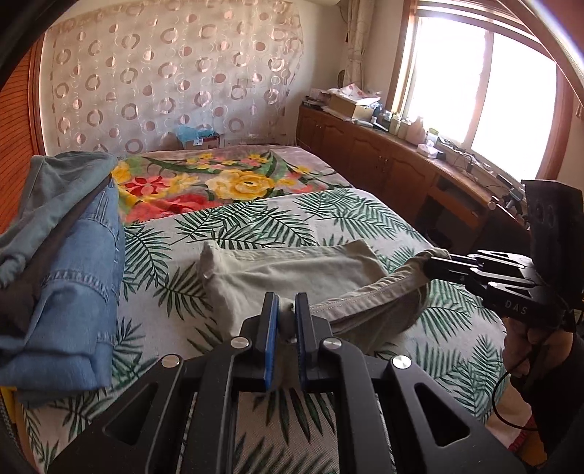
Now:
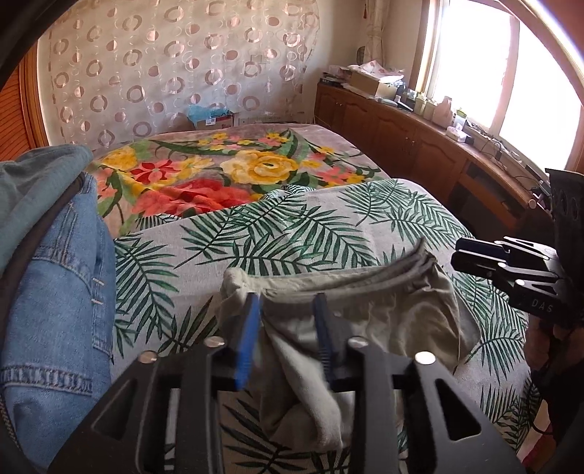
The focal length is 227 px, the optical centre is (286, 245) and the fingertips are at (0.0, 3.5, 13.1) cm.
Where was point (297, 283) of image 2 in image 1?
[253, 254]
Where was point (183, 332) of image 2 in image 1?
[173, 282]
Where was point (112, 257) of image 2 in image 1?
[123, 237]
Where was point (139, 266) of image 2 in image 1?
[143, 244]
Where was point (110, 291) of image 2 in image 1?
[122, 257]
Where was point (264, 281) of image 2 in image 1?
[230, 251]
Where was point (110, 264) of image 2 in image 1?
[122, 240]
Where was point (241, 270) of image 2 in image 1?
[215, 244]
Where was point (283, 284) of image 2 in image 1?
[244, 254]
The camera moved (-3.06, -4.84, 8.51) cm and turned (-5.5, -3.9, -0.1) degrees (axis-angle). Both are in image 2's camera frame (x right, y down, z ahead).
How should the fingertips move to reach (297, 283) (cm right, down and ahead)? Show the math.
Match in image 1: (253, 254)
Lens distortion: small
With the camera's turn undone = (253, 254) rotated by (5.5, 3.9, 0.1) degrees = (269, 232)
Disparity in y = 232 - 283 = -51 px
Pixels from centre = 232 - 245 = -13 px
Depth = (focal length * move down - pixels from centre * move ahead) / disparity = (227 * (-4.84) - (-13) * 8.51) / (-51) = (-1098.68 - (-110.63)) / (-51) = -988.05 / (-51) = 19.4 cm
Right of the camera = (x - centre x) * depth / focal length = (297 - 286) * 19.4 / 227 = 0.9 cm
Down from the camera = (y - centre y) * depth / focal length = (283 - 245) * 19.4 / 227 = 3.2 cm
Offset = (right, down, depth) - fingertips = (0.9, 3.2, 19.4) - (0.0, 3.5, 13.1) = (0.9, -0.3, 6.3) cm
Would the fingertips close on that exact spot? no
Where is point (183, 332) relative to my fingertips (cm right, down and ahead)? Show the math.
Match in image 1: (173, 282)
Lens distortion: too large to triangulate
Depth: about 15.3 cm
Right of the camera: about -8.0 cm
Down from the camera: about 6.7 cm
Offset = (right, down, depth) - fingertips = (-8.0, 6.7, 15.3) - (0.0, 3.5, 13.1) = (-8.0, 3.2, 2.2) cm
Would the fingertips close on that exact spot? no
